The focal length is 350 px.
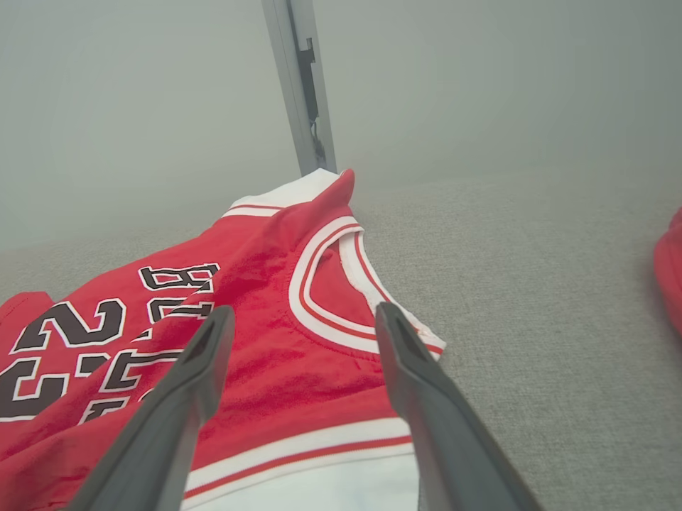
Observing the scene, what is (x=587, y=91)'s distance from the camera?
22.86 inches

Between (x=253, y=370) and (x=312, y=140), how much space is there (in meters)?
0.53

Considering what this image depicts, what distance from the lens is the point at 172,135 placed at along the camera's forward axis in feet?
2.04

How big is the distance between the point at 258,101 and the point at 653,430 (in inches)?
24.86

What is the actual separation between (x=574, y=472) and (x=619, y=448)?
2.4 centimetres

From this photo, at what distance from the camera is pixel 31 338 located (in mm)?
217

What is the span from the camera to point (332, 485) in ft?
0.48

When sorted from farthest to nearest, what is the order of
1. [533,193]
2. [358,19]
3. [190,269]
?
1. [358,19]
2. [533,193]
3. [190,269]

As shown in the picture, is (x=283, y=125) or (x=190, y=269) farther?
(x=283, y=125)

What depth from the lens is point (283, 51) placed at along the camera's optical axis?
57.6 centimetres

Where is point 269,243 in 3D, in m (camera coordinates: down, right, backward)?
(-0.010, -0.058, -0.280)

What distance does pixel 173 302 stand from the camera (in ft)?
0.82

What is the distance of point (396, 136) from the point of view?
635 mm

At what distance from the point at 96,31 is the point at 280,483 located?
2.288ft

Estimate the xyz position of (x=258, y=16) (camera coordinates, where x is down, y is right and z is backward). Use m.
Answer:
(-0.367, -0.128, -0.550)

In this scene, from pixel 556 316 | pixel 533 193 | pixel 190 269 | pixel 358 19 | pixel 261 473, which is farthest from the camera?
pixel 358 19

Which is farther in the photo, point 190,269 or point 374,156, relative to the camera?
point 374,156

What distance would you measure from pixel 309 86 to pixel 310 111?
0.127ft

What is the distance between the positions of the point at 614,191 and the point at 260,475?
0.35 metres

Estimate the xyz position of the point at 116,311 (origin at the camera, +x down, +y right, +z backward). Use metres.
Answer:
(0.041, -0.166, -0.239)

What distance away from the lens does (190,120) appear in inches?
24.15

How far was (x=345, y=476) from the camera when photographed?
150 mm
